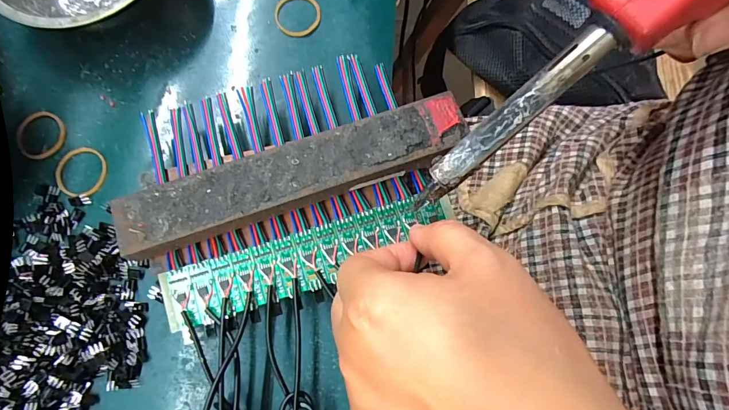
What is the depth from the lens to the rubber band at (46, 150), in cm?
24.8
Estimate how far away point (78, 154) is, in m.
0.240
